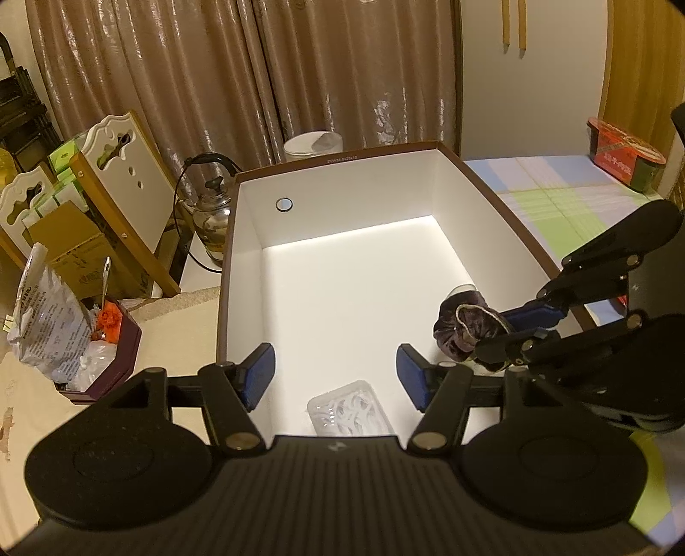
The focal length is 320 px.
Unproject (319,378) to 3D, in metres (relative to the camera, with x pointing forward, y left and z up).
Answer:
(0.289, 0.016, -0.099)

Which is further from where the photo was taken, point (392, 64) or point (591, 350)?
point (392, 64)

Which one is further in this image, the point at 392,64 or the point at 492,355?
the point at 392,64

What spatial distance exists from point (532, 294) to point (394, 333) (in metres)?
0.141

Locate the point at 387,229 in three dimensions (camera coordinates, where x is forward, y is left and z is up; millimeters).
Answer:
(417, -67, 57)

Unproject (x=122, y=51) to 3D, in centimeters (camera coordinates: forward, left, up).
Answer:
(83.8, 87.6, 90.7)

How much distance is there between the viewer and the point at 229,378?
101 millimetres

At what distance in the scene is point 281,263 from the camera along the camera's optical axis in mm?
395

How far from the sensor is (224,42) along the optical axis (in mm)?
970

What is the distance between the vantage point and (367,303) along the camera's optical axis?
34.2 cm

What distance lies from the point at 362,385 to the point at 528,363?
149 mm

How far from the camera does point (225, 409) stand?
0.072 meters

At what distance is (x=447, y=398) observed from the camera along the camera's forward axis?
0.078 m

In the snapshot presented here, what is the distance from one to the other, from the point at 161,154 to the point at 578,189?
4.919ft

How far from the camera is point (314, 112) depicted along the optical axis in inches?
50.07

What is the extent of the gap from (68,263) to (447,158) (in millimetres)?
947

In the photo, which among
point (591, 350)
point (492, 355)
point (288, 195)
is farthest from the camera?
point (288, 195)

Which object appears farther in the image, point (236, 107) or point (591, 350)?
point (236, 107)

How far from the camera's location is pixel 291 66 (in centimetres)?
110.4

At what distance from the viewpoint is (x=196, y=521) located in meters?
0.036

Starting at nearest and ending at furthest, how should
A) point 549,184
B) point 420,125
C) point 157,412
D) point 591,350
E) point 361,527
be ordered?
point 361,527 < point 157,412 < point 591,350 < point 549,184 < point 420,125

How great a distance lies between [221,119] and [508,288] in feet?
4.332

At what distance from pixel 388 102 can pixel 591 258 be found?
134.7 cm
